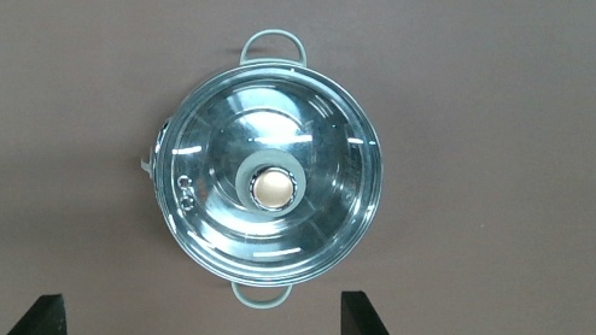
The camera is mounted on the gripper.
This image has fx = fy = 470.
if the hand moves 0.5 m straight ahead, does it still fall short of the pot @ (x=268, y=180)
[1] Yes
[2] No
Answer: [2] No
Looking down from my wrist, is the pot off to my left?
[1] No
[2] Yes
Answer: [1] No
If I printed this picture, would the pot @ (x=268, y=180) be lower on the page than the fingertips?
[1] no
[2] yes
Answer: [1] no
